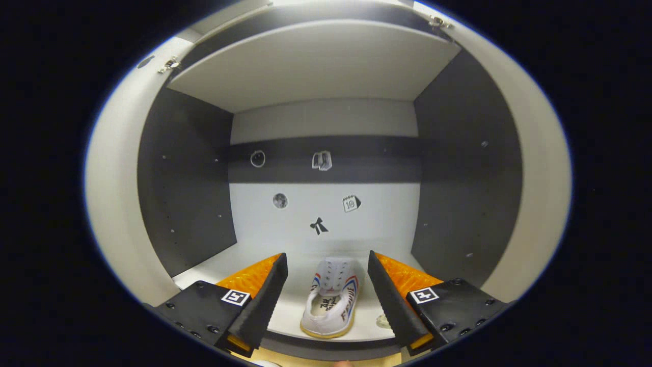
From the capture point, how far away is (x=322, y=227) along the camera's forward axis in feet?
1.21

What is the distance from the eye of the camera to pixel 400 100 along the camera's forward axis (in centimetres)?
28.6

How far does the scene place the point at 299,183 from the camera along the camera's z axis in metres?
0.36

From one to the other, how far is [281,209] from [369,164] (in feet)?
0.74

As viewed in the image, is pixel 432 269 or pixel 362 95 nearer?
pixel 432 269

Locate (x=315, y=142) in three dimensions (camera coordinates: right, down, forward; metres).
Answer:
(-0.011, -0.138, 0.343)

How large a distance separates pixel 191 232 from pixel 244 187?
0.608 ft

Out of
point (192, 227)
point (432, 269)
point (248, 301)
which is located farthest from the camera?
point (192, 227)

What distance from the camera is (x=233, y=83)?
21.3 centimetres

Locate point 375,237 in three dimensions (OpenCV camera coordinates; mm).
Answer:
(121, 97, 351)

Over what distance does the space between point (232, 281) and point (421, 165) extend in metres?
0.38

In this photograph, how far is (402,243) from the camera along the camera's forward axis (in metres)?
0.34

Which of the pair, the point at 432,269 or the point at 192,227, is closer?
the point at 432,269

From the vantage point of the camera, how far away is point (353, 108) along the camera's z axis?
314mm

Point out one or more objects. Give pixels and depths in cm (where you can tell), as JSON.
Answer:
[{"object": "shelf", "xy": [214, 269], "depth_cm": 26.9}, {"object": "shoe", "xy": [331, 304]}]

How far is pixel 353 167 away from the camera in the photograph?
1.104ft

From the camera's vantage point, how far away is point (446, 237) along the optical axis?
0.676 feet

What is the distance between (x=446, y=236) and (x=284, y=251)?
0.36m
